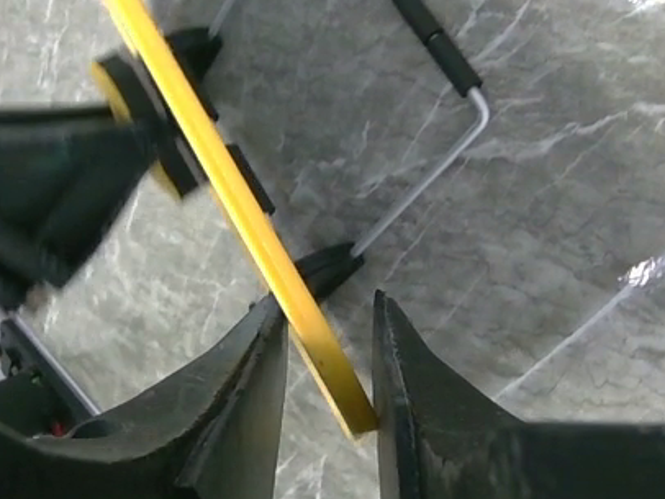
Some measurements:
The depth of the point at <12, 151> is 24.0 cm.
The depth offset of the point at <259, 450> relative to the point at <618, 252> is -11.9 cm.
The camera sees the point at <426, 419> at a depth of 7.8 cm.
